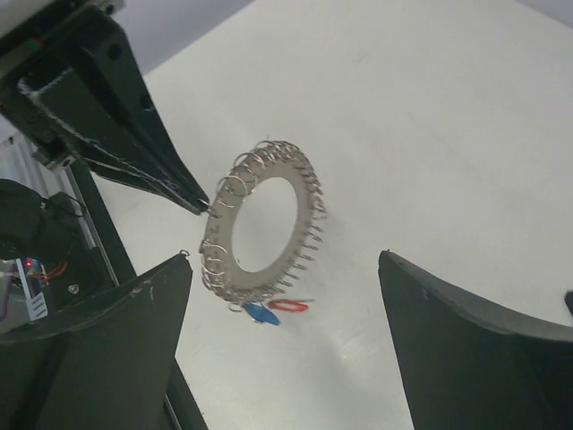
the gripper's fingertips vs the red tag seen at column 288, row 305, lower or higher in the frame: Higher.
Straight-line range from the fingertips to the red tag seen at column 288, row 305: 288 mm.
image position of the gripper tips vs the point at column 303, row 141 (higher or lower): Lower.
